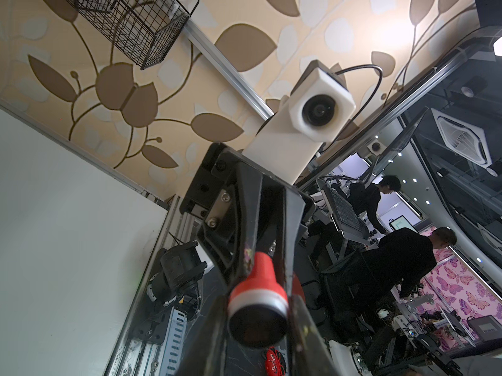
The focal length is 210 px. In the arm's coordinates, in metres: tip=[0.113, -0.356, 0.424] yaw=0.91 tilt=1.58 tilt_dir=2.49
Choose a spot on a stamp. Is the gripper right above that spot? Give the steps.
Stamp: pixel (259, 276)
Going straight down, the gripper lands at: (258, 306)
Offset right in the picture ≈ -0.010 m
Offset up in the picture ≈ 0.003 m
Picture right, in the arm's axes = (cos(yaw), sin(yaw)) = (cos(0.91), sin(0.91)) = (0.614, 0.790)
Picture up, in the arm's axes = (-sin(yaw), cos(yaw)) = (-0.790, 0.614)
Move = offset right * picture right + offset up * picture up = -0.010 * (0.614, 0.790) + 0.003 * (-0.790, 0.614) = (-0.009, -0.006) m
Goal = tip + move = (0.113, -0.356) + (-0.009, -0.006) = (0.104, -0.362) m
Distance to move = sqrt((-0.009)^2 + (-0.006)^2) = 0.011 m
Lined up (within 0.02 m)? 0.011 < 0.02, so yes
